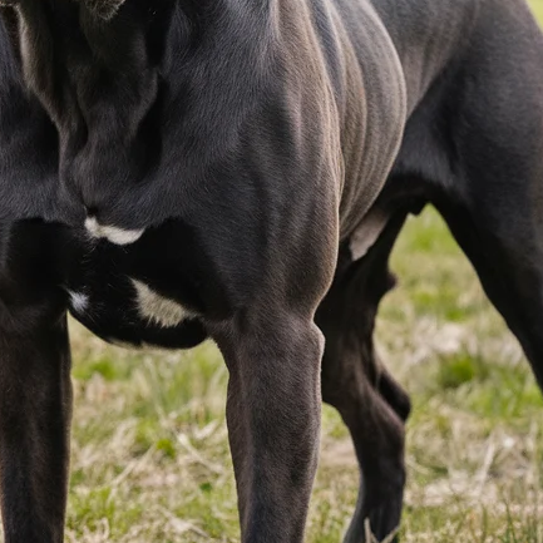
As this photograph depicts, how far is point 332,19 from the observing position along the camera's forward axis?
10.3 feet

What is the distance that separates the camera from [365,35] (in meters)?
3.32

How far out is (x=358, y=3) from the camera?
3.38 m

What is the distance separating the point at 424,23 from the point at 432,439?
4.75ft

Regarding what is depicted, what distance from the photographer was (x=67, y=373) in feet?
9.94

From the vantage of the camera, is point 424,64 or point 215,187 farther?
point 424,64

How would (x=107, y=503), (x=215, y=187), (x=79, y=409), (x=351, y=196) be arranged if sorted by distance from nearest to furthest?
1. (x=215, y=187)
2. (x=351, y=196)
3. (x=107, y=503)
4. (x=79, y=409)

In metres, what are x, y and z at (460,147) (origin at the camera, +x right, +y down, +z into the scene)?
(0.44, -0.29, 3.64)

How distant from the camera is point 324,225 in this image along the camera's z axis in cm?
282

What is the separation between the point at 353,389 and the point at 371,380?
0.61 feet

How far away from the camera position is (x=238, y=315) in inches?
107

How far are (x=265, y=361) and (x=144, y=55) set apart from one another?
585 millimetres

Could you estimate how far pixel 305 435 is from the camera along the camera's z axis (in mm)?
2781

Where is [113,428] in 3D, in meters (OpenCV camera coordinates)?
(-0.46, 0.46, 4.56)

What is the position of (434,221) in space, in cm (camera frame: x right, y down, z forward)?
(80, -25, 764)

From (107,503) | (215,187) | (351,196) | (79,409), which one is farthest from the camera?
(79,409)

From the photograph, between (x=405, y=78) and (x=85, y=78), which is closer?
(x=85, y=78)

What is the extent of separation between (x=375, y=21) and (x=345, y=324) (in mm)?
799

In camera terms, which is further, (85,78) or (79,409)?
(79,409)

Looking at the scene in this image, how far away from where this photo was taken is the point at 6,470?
2.98 m

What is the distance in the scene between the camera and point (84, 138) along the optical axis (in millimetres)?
2737

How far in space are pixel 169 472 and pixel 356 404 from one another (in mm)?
663

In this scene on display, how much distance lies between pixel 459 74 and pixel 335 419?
1.46m
